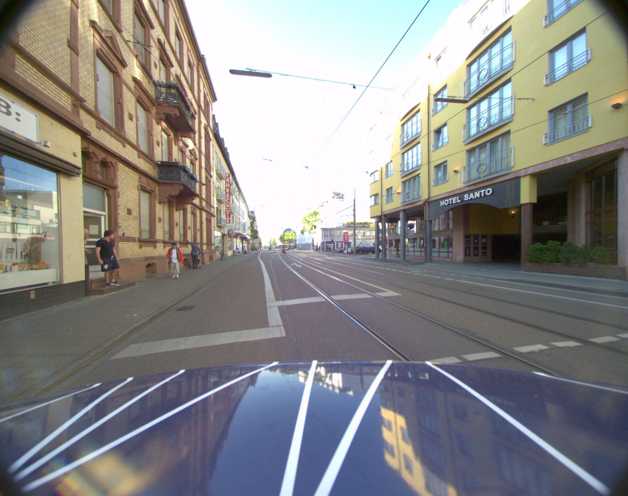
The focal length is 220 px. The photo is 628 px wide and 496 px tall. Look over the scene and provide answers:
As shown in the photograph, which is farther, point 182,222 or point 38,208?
point 182,222

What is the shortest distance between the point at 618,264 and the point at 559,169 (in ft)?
14.9

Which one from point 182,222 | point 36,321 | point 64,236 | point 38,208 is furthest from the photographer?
point 182,222

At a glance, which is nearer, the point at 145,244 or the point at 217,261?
the point at 145,244

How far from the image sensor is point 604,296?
22.8ft

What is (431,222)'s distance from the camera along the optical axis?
58.9ft

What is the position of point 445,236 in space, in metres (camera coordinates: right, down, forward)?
(11.67, -1.31, 19.78)

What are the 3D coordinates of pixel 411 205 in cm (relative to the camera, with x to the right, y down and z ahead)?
(866, -405, 1985)

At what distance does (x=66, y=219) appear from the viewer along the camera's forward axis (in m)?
5.56

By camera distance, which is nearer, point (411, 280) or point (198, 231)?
point (411, 280)

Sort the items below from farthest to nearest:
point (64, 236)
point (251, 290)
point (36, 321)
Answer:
point (251, 290)
point (64, 236)
point (36, 321)

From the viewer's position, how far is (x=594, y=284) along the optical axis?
8289 mm

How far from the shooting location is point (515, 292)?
7.79 meters

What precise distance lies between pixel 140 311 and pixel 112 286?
2.22 metres

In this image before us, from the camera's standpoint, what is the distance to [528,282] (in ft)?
30.0

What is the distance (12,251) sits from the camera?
4760 mm

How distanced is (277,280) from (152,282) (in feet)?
17.4

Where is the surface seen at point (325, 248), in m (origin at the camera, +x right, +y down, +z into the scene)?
(2.92, -0.63, 60.89)

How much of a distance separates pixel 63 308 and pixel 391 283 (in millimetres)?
10422

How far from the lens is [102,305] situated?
5.93 metres

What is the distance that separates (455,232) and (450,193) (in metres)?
4.67

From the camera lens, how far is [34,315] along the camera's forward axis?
4.75 m

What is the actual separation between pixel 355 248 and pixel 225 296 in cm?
3137
